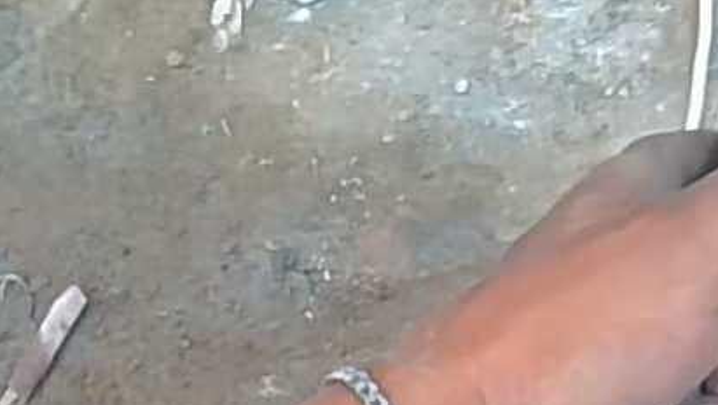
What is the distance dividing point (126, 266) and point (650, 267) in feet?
1.715

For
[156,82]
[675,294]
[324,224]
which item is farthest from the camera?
[156,82]

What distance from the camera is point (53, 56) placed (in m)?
0.746

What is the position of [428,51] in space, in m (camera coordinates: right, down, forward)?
(0.052, -0.113, 0.744)

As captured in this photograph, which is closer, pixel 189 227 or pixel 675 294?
pixel 675 294

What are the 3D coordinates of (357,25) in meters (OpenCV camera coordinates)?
(-0.002, -0.137, 0.767)

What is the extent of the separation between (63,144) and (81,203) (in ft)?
0.169

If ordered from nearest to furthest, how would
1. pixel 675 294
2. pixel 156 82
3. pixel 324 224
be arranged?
1. pixel 675 294
2. pixel 324 224
3. pixel 156 82

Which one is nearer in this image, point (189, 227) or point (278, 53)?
point (189, 227)

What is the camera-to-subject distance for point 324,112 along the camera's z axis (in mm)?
720

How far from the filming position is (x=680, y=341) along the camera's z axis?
0.180 m

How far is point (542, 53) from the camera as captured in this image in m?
0.729

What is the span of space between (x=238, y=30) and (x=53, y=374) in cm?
30.8

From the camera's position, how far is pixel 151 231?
678mm

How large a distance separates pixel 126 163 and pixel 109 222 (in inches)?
1.95

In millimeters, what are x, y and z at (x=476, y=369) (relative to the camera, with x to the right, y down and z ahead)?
(22, 31, 186)

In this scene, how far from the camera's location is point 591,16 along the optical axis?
74.0 centimetres

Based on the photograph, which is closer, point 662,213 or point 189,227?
point 662,213

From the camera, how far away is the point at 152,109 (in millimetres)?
729

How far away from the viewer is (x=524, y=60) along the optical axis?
732 millimetres

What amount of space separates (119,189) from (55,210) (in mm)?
47

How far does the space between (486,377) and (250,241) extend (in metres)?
0.497

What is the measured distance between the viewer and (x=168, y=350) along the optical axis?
626 mm
